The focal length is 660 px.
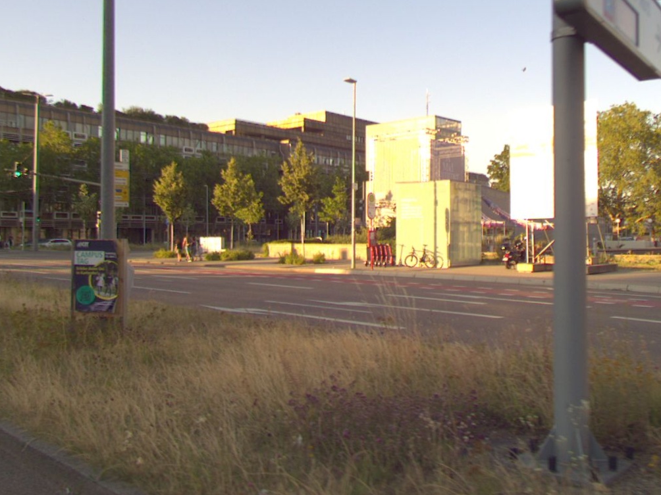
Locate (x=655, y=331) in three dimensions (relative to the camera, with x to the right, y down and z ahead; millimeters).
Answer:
(5170, 1301, 10163)

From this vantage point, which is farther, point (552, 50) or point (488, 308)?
point (488, 308)

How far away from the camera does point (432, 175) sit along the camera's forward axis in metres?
50.5

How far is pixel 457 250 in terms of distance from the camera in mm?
31629

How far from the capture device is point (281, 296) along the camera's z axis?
1679 centimetres

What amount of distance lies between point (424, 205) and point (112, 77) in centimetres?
2537

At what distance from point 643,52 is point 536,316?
875 cm

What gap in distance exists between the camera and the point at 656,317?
12411 millimetres

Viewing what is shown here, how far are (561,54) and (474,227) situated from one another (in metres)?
30.0

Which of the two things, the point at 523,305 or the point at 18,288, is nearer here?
the point at 18,288

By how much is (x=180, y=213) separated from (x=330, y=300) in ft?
113

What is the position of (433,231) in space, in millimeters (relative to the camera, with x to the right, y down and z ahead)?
(5114, -758, 32125)

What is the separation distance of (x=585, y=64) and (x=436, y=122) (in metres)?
63.3

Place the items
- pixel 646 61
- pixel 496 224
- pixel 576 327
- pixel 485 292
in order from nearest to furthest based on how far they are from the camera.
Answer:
1. pixel 646 61
2. pixel 576 327
3. pixel 485 292
4. pixel 496 224

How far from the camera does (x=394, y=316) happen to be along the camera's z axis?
11.7m

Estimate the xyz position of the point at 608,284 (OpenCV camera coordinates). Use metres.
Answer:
(9.30, 1.19, 21.36)

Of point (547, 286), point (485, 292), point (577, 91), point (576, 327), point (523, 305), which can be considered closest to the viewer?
point (577, 91)

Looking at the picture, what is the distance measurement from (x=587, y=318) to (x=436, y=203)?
1998cm

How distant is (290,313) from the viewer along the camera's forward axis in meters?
11.8

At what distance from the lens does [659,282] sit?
75.1 feet

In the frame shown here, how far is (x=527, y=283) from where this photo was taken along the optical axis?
22875mm

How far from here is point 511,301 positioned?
15872 millimetres

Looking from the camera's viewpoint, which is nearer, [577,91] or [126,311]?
[577,91]
